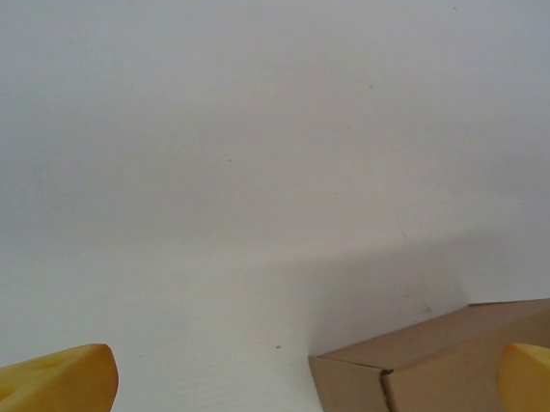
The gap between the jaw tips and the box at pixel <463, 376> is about 0.118 metres.
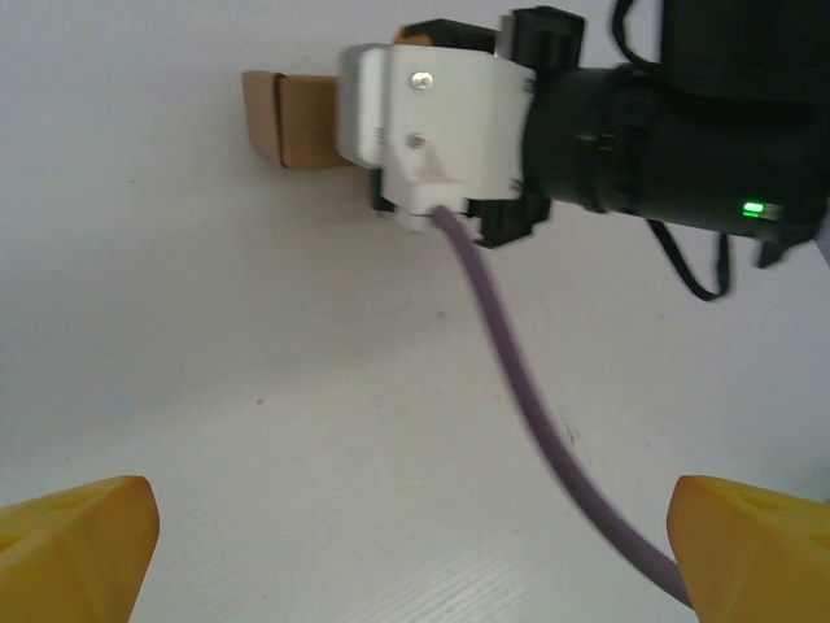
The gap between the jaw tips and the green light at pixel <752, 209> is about 0.140 metres.
